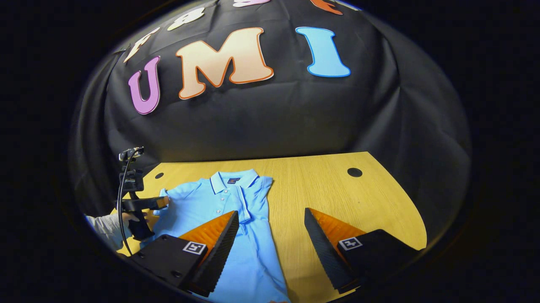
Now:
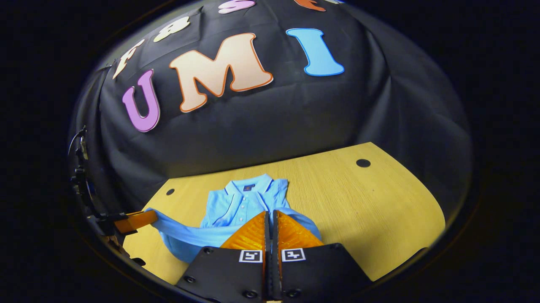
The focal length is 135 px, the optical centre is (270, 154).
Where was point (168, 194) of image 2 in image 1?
[156, 178]
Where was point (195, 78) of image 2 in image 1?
[197, 67]
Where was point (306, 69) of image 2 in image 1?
[309, 68]
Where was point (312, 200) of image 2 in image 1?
[292, 202]
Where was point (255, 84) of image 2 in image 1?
[254, 78]
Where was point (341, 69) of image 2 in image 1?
[346, 72]
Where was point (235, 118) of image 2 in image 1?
[231, 110]
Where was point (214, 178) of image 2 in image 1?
[203, 167]
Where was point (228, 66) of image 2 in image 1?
[231, 58]
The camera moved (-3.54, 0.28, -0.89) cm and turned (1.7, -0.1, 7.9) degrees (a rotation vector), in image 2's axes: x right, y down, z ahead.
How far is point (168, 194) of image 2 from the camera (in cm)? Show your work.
Match in image 1: (156, 178)
Lens distortion: too large to triangulate
Depth by eye ≈ 46.7 cm
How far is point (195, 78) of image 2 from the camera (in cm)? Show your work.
Match in image 1: (197, 67)
Lens distortion: too large to triangulate
Depth by eye ≈ 34.7 cm
